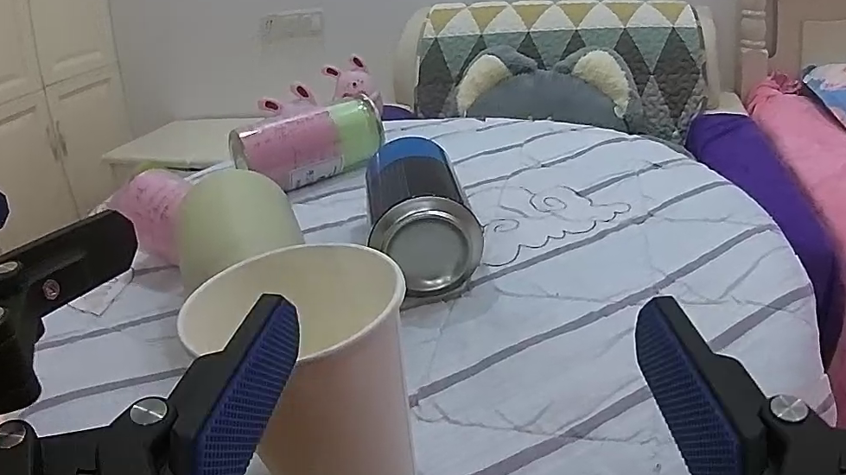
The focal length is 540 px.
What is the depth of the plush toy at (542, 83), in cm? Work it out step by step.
True span ≈ 36.4 cm
Edge pixels: (463, 75), (637, 93)
Span in the image = √((637 - 463)² + (93 - 75)²) = 175 px
Distance = focal length · true span / span in the image = 540 · 36.4 / 175 = 112.3 cm
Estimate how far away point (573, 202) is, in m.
0.39
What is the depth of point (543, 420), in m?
0.20
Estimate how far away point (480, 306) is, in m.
0.28
